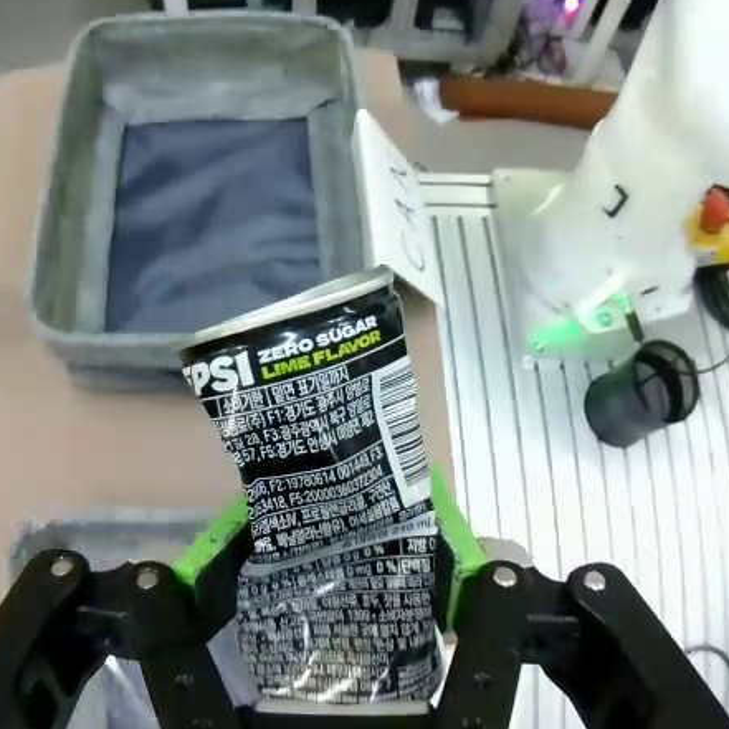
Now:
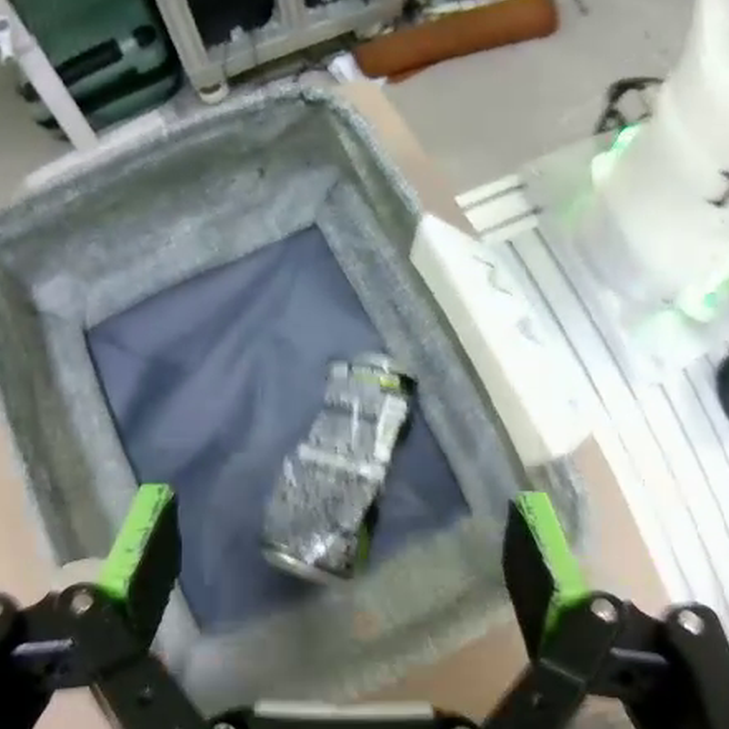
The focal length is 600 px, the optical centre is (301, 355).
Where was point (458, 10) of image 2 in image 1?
[543, 81]
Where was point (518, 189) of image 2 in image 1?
[485, 186]
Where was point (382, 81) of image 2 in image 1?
[454, 115]
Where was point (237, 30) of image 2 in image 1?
[349, 22]
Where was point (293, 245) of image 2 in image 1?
[285, 126]
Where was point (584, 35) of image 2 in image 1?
hidden
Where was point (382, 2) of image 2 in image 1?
[482, 48]
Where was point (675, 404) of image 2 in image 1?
[545, 389]
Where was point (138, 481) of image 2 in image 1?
[114, 227]
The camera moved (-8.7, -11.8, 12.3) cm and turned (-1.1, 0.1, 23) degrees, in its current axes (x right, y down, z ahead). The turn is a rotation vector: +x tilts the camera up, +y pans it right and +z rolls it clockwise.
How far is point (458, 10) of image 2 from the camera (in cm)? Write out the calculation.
Match in image 1: (543, 81)
Lens distortion: too large to triangulate
Estimated depth ≈ 141.7 cm
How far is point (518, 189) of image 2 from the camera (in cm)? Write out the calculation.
Match in image 1: (485, 186)
Lens distortion: too large to triangulate
Estimated depth ≈ 52.6 cm
